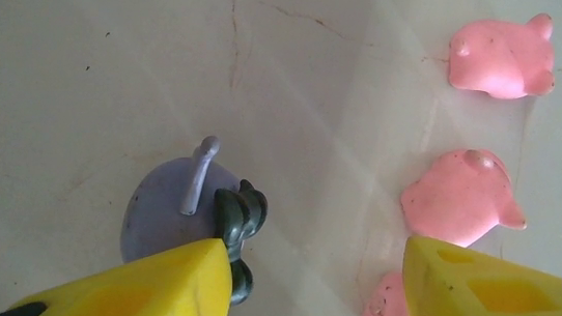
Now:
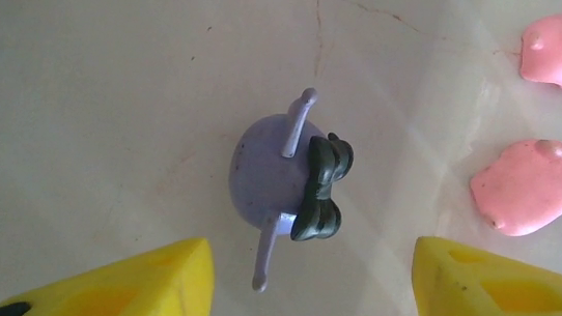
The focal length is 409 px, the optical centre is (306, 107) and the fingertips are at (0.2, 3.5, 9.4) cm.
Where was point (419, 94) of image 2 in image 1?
[346, 105]
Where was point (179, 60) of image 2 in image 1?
[71, 70]
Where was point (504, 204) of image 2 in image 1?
[434, 220]
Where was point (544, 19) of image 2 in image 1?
[470, 24]
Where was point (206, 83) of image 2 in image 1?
[104, 96]
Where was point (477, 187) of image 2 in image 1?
[407, 202]
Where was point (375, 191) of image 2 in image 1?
[301, 212]
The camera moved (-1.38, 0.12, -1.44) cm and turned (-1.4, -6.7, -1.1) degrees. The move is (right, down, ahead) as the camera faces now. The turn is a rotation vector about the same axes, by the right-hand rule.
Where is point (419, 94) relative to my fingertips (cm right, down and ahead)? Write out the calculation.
Match in image 1: (346, 105)
Lens distortion: small
With the camera's turn undone = (346, 105) rotated by (1.4, 6.7, 1.1) degrees = (395, 96)
Disparity in x = 395 - 419 = -24 px
Pixels from centre = 395 - 306 = 89 px
Depth = (focal length × move right - pixels from centre × move ahead) / disparity = (409 × (-1.38) - 89 × (-1.44)) / (-24) = (-564.42 - (-128.16)) / (-24) = -436.26 / (-24) = 18.2 cm
Right of the camera = (x - centre x) × depth / focal length = (419 - 306) × 18.2 / 409 = 5.0 cm
Down from the camera = (y - centre y) × depth / focal length = (94 - 107) × 18.2 / 409 = -0.6 cm
Offset = (right, down, depth) - fingertips = (5.0, -0.6, 18.2) - (0.2, 3.5, 9.4) = (4.8, -4.1, 8.8) cm
Would closing now pinch that exact spot? no
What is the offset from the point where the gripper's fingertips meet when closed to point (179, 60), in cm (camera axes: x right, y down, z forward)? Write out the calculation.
Match in image 1: (71, 70)
Lens distortion: small
With the camera's turn undone = (71, 70) rotated by (1.4, 6.7, 1.1) degrees = (131, 58)
Disparity in x = 131 - 179 = -48 px
Pixels from centre = 131 - 306 = -175 px
Depth = (focal length × move right - pixels from centre × move ahead) / disparity = (409 × (-1.38) - (-175) × (-1.44)) / (-48) = (-564.42 - 252) / (-48) = -816.42 / (-48) = 17.0 cm
Right of the camera = (x - centre x) × depth / focal length = (179 - 306) × 17.0 / 409 = -5.3 cm
Down from the camera = (y - centre y) × depth / focal length = (60 - 107) × 17.0 / 409 = -2.0 cm
Offset = (right, down, depth) - fingertips = (-5.3, -2.0, 17.0) - (0.2, 3.5, 9.4) = (-5.5, -5.5, 7.6) cm
Would closing now pinch that exact spot? no
